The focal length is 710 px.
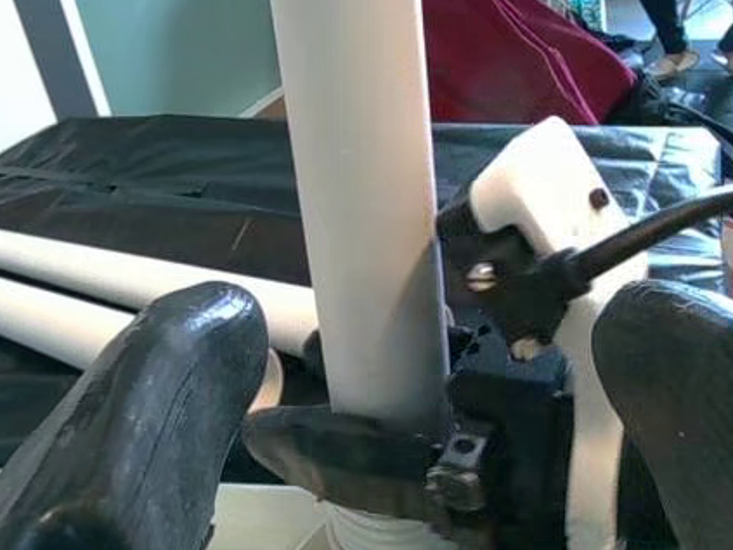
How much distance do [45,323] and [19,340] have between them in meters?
0.030

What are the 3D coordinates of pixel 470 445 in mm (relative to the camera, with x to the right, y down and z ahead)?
(24, 39, 159)

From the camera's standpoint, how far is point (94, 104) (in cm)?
88.9

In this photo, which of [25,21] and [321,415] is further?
[25,21]

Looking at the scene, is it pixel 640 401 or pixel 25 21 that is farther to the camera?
pixel 25 21

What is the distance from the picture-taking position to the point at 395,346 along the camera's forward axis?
0.546 ft

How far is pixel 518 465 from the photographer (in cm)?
16.0

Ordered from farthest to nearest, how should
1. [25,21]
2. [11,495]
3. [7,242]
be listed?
[25,21]
[7,242]
[11,495]

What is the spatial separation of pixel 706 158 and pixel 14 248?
0.501m

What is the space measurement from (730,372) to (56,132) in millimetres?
908

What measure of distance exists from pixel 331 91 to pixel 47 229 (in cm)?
50.4

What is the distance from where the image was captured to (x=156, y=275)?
426 millimetres

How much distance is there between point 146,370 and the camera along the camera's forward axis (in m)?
0.070

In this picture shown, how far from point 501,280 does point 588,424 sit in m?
0.036

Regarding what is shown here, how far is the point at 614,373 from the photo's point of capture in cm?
9.9

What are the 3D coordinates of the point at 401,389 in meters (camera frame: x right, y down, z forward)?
(0.009, 0.028, 0.171)

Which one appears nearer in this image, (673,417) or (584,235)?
(673,417)

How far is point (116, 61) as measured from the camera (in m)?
0.910

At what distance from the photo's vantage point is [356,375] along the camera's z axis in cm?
17.3

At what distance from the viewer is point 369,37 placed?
0.144m

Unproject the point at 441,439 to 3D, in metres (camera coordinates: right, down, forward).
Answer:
(0.019, 0.041, 0.174)

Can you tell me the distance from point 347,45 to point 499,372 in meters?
0.079

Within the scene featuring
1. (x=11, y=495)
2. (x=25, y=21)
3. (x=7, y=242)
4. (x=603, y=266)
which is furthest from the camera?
(x=25, y=21)
